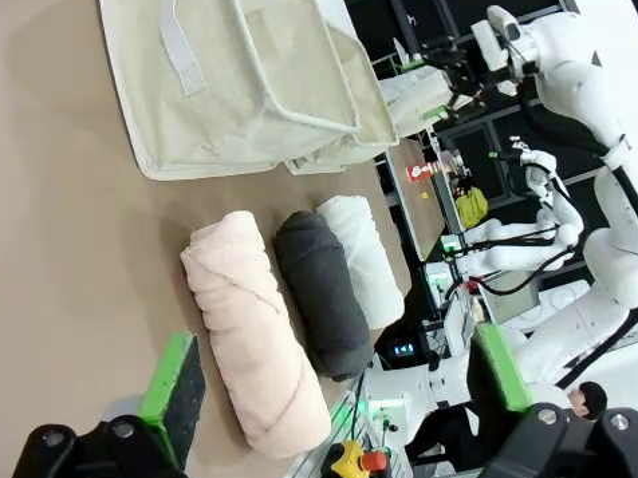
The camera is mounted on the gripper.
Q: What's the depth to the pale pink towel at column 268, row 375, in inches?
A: 14.9 in
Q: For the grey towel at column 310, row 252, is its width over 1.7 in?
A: Yes
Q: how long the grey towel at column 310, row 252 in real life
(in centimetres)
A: 20.7 cm
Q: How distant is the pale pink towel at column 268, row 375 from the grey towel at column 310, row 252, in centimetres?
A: 19.5 cm
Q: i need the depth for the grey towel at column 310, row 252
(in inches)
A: 21.7 in
